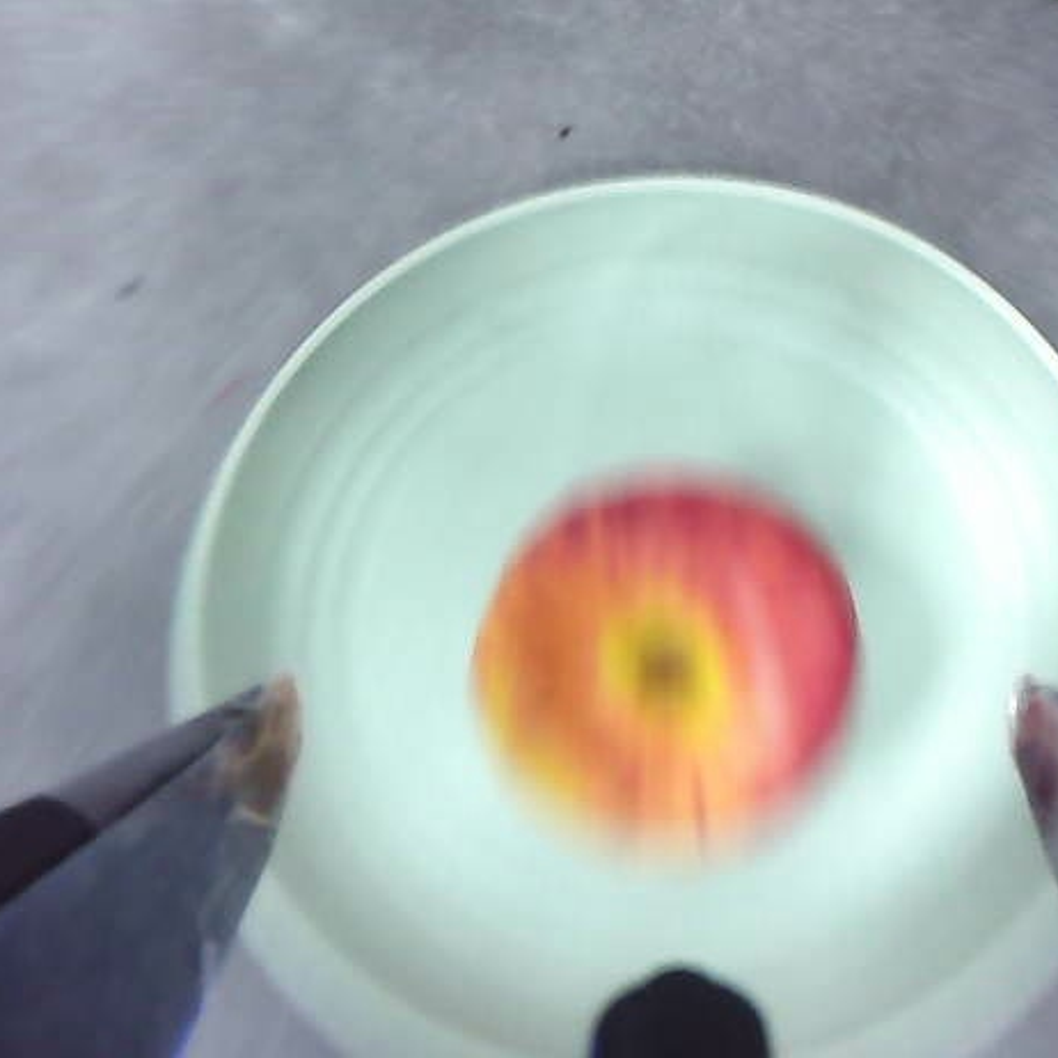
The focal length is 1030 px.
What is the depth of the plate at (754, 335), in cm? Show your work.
Actual size ≈ 17.5 cm
Edge pixels: (669, 179), (669, 962)
Size in pixels = 962 − 179 = 783 px
Depth = focal length × actual size / size in pixels = 1030 × 17.5 / 783 = 23.0 cm
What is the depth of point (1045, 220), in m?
0.253
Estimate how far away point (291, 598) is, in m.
0.246
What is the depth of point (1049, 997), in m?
0.210
